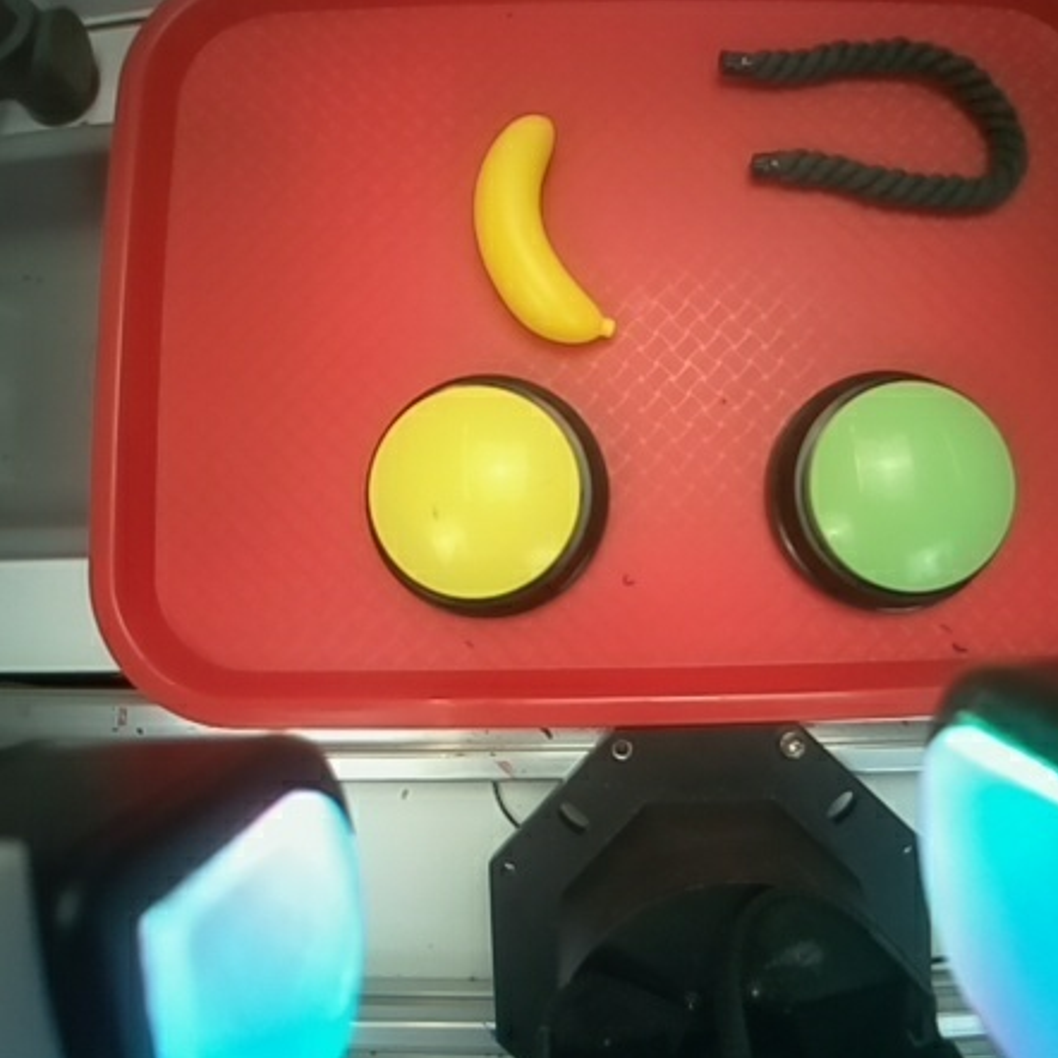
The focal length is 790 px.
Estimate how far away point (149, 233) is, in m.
0.289
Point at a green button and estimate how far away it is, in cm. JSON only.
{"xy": [901, 489], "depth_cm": 25.7}
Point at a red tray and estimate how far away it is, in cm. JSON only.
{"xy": [278, 635], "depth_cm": 28.3}
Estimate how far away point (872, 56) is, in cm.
29.9
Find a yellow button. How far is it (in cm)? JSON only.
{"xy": [487, 496], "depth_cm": 25.9}
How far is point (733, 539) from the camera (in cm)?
28.9
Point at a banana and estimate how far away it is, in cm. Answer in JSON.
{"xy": [534, 235], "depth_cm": 27.5}
